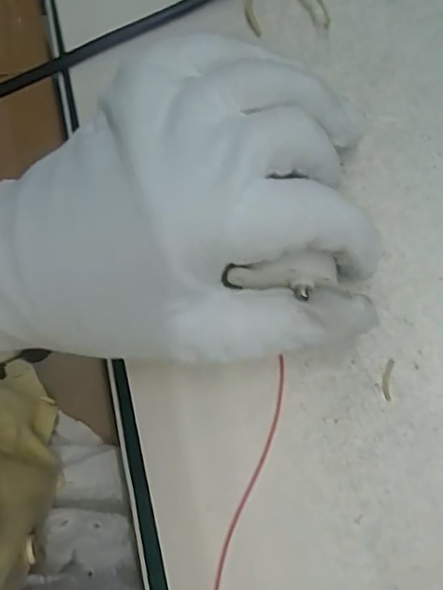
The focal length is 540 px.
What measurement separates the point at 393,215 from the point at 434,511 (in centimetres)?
11.0

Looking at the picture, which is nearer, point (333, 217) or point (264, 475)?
point (333, 217)

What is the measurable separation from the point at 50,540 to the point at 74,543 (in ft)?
0.055

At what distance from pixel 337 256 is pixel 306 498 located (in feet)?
0.287

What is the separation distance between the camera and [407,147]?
211 millimetres

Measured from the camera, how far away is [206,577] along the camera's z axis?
0.195 meters

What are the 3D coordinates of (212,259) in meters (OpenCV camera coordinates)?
(-0.003, -0.011, 0.166)

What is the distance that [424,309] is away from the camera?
0.202 meters

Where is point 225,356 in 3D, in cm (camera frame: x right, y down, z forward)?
(0.2, 2.0, 18.4)

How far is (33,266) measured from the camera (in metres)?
0.174

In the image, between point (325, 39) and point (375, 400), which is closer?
point (375, 400)

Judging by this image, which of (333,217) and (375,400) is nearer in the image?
(333,217)

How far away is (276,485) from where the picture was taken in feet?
0.649

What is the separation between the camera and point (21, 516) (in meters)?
0.283

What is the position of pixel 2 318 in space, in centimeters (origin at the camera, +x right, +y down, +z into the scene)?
(-7.0, 0.7, 18.2)

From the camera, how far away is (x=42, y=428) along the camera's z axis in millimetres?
363

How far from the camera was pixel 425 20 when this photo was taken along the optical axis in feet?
0.704

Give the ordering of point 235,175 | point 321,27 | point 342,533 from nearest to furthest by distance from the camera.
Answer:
point 235,175
point 342,533
point 321,27

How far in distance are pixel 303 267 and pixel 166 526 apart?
4.13 inches

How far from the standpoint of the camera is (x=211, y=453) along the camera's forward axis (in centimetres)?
20.1

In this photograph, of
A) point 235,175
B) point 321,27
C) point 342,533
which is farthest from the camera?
point 321,27

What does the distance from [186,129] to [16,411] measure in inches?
10.56
